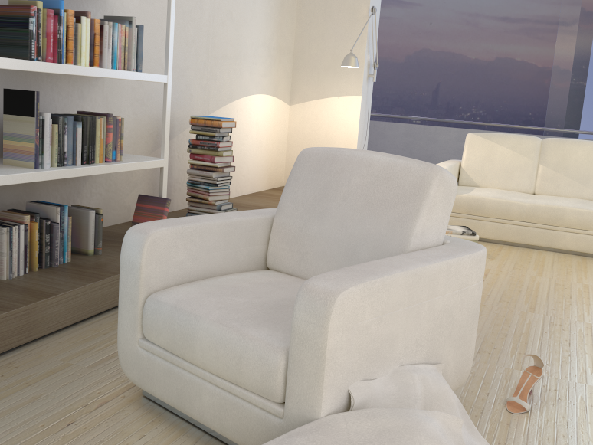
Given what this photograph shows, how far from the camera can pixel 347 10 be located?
6182mm

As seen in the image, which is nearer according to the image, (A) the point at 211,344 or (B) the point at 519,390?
(A) the point at 211,344

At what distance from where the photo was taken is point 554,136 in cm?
809

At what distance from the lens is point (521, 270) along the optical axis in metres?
4.57

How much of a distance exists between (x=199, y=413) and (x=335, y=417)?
1.69 ft

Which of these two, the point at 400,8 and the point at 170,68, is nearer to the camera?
the point at 170,68

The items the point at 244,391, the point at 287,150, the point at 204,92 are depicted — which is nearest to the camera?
the point at 244,391

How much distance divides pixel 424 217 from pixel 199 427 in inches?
38.2

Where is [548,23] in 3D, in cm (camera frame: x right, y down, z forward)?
(519, -411, 1395)

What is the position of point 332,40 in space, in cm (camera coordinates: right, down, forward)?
(34, -169, 627)

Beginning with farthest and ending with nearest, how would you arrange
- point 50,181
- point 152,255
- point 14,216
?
point 50,181 → point 14,216 → point 152,255

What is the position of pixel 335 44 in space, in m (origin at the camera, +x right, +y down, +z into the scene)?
(0.37, -1.65, 6.27)

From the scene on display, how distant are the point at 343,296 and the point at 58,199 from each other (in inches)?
97.9

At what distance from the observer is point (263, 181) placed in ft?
20.4

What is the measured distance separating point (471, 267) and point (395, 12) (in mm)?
11547

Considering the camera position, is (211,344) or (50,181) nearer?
(211,344)

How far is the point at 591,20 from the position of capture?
7762mm

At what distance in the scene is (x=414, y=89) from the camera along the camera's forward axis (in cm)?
1333

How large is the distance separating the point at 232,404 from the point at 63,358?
36.1 inches

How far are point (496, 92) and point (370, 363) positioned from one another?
13037 millimetres

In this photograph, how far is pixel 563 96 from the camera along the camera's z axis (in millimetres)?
7987

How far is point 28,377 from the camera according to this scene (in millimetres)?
2371

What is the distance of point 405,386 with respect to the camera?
192cm
